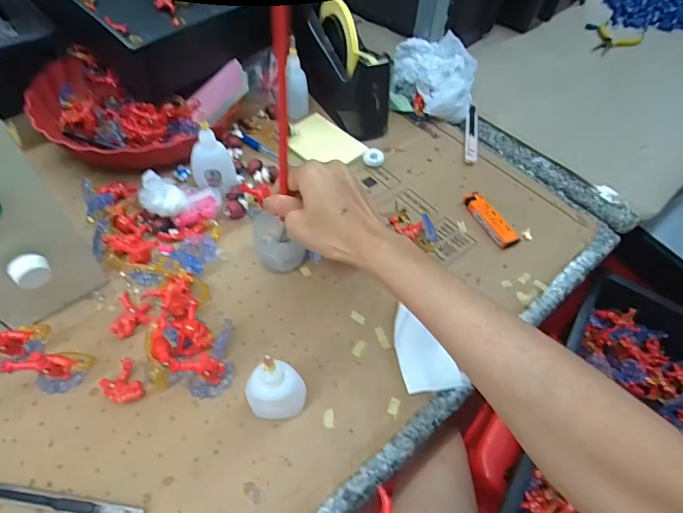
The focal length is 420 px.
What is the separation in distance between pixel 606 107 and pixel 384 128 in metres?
0.386

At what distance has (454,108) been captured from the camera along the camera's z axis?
0.590 m

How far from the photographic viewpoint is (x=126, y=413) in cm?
34.1

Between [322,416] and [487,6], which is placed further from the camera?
[487,6]

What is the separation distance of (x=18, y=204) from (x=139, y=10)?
444 mm

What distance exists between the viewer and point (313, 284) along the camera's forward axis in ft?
1.400

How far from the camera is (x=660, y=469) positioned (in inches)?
7.83

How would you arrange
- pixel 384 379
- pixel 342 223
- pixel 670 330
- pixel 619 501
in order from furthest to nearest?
pixel 670 330 → pixel 384 379 → pixel 342 223 → pixel 619 501

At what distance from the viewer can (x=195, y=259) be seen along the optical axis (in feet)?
1.364

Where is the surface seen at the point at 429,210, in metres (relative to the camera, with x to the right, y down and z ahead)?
(0.104, -0.055, 0.502)

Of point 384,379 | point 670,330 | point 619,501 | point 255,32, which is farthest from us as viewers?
point 670,330

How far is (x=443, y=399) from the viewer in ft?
1.228

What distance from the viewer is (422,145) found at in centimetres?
58.1

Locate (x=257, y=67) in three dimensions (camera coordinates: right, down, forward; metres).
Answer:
(-0.118, -0.266, 0.597)

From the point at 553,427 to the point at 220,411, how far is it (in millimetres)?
246

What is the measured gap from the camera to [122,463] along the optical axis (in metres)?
0.320

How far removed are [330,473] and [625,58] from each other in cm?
87.3

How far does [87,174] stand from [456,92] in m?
0.487

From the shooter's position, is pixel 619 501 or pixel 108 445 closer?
pixel 619 501

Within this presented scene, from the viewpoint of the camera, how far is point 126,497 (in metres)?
0.306

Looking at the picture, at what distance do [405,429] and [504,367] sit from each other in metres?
0.140

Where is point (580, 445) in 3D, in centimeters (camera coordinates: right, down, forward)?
(12.4, 9.8, 22.0)

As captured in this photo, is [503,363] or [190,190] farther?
[190,190]
